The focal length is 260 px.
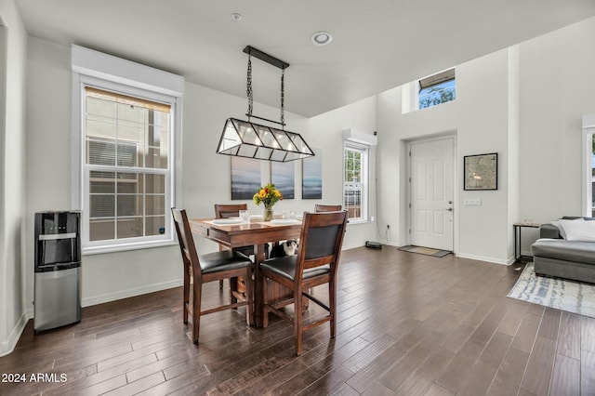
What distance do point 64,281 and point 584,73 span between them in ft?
24.4

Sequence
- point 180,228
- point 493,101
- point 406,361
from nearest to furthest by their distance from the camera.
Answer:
point 406,361 < point 180,228 < point 493,101

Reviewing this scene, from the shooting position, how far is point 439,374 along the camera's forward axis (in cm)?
166

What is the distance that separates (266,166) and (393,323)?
113 inches

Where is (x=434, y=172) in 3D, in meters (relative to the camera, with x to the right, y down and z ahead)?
(2.91, -0.54, 5.43)

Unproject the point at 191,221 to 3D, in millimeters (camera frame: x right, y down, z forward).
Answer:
(-1123, 252, 2719)

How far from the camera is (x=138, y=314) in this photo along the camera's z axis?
2488 mm

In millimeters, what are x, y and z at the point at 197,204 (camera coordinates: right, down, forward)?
(-1358, 82, 3471)

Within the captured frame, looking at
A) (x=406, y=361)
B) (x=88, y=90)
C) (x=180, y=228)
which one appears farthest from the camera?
(x=88, y=90)

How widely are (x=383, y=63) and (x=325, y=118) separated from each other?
7.31 feet

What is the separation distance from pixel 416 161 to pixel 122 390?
5.95 m

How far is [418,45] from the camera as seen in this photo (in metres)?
2.54

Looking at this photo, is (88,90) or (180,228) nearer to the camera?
(180,228)

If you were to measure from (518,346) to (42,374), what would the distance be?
337 cm

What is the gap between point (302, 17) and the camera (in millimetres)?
2162

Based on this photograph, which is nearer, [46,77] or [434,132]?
[46,77]

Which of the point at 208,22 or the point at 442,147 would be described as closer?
the point at 208,22

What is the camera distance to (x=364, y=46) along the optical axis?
2.57 metres

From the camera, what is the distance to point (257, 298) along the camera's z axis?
229 cm

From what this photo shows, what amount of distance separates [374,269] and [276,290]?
2096 millimetres

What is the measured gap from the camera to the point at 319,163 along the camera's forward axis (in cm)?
497

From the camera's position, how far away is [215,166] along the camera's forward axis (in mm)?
3613

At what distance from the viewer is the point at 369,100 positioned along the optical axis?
595 cm
